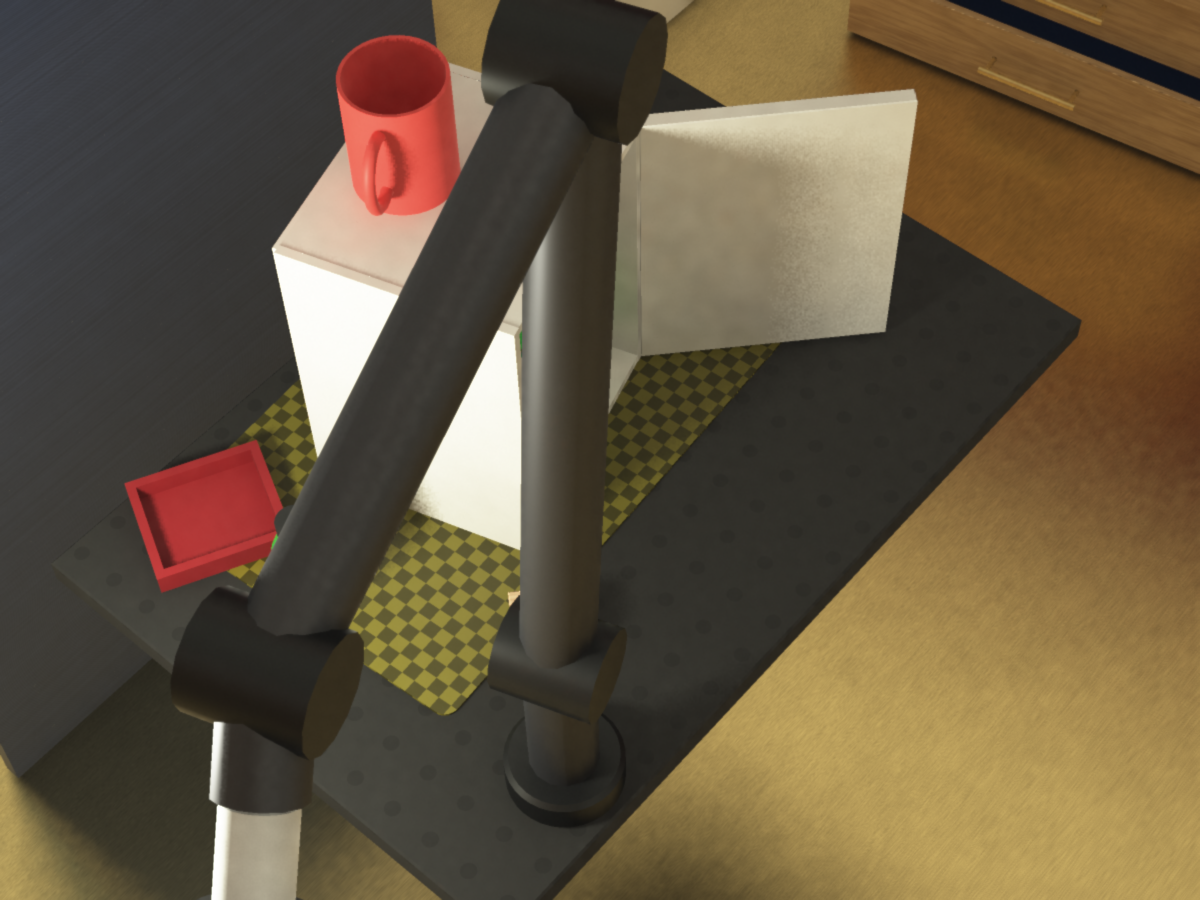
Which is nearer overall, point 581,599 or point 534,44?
point 534,44

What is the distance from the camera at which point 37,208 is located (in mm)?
2080

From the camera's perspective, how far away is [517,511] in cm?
179.5

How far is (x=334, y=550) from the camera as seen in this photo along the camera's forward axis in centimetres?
115.6

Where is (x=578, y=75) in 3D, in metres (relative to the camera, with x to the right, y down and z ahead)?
(-0.011, -0.194, 1.144)

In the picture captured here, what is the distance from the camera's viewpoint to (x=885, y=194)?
181.3 cm

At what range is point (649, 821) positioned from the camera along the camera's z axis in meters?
2.56

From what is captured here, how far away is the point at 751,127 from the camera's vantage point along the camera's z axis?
172.9 cm

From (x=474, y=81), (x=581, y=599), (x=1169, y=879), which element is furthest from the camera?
(x=1169, y=879)

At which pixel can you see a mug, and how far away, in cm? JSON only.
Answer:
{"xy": [404, 144], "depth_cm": 160.5}

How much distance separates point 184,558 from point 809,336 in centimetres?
57.9

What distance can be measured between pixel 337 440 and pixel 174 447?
53.75 inches

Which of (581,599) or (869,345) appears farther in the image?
(869,345)

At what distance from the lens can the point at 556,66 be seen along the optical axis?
1.15m

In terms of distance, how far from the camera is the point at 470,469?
1.77 metres

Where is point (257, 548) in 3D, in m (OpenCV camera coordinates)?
(-0.285, 0.082, 1.830)

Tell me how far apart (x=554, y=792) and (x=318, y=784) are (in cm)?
19.2

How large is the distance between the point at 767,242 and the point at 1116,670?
1051 millimetres
